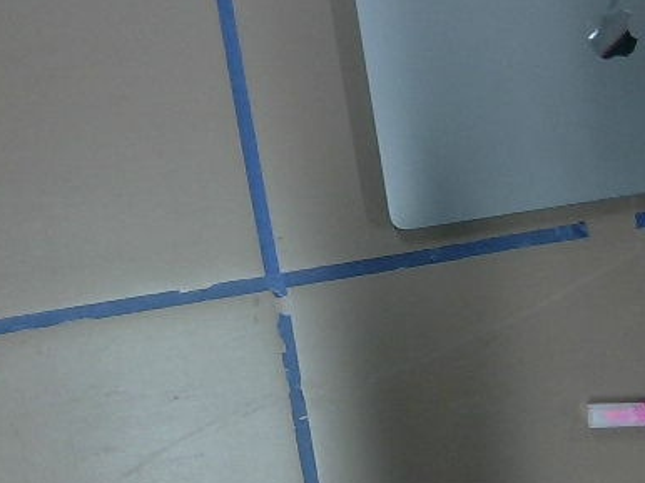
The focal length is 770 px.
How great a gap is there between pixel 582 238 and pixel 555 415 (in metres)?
0.118

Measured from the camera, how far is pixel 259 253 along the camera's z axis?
505 millimetres

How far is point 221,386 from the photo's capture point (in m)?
0.506

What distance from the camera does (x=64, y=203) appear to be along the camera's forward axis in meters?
0.505

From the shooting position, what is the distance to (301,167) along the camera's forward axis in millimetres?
504

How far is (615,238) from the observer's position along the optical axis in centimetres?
50.3

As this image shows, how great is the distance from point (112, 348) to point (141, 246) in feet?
0.228

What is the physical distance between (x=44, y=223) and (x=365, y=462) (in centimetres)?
26.1

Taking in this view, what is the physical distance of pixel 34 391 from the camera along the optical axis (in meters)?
0.507

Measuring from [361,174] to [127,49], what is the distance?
6.67 inches

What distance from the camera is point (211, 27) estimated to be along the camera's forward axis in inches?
19.80

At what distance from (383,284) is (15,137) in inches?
10.04

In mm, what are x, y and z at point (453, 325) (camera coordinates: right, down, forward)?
(86, 55, 505)

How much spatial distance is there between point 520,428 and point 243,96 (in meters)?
0.283

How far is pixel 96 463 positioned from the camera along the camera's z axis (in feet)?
1.664

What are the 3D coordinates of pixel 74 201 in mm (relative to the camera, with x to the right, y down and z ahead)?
(-160, -26, 505)

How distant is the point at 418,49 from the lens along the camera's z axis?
49.3cm

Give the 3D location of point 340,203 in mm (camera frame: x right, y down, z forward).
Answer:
(11, -25, 504)
